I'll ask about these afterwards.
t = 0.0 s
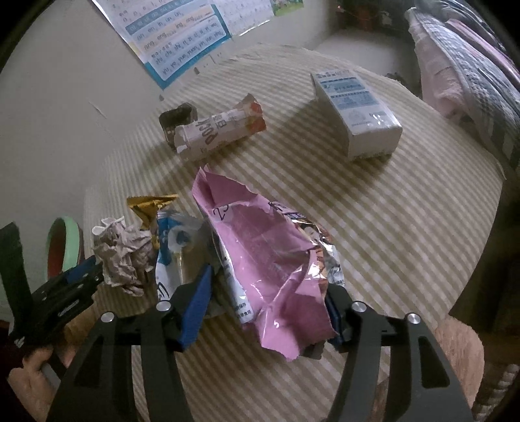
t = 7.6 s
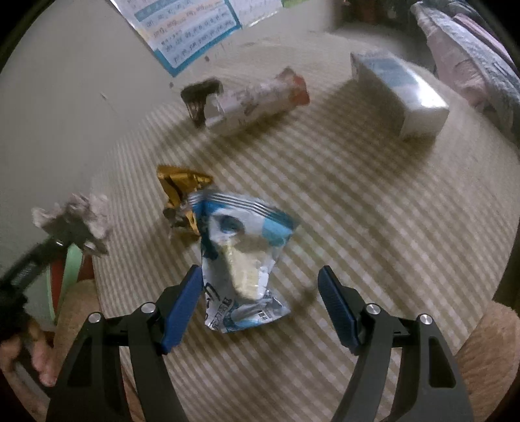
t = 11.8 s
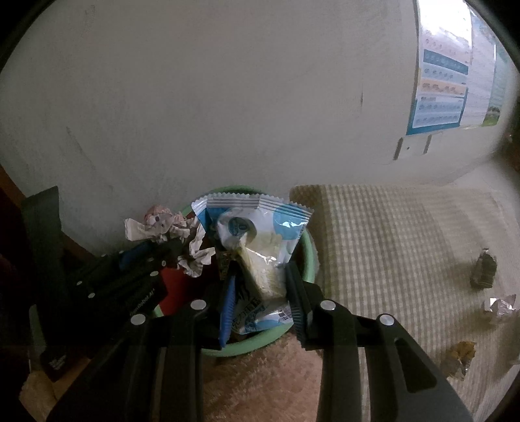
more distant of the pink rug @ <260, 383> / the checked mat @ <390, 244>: the checked mat
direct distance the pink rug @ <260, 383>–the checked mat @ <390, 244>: 24 cm
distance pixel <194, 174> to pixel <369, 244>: 36 cm
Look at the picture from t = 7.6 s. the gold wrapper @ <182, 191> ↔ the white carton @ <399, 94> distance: 20 cm
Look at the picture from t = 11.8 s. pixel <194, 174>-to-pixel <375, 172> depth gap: 13 cm
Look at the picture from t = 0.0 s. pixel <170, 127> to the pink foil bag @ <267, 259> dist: 23 cm
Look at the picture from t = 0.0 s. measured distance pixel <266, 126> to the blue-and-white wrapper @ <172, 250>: 16 cm
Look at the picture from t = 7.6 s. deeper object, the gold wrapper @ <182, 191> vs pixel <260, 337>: the gold wrapper @ <182, 191>
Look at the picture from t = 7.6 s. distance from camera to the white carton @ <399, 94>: 11 cm
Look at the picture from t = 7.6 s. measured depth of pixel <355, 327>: 6 cm
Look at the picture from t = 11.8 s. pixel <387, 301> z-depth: 19 cm
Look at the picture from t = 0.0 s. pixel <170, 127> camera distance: 23 cm
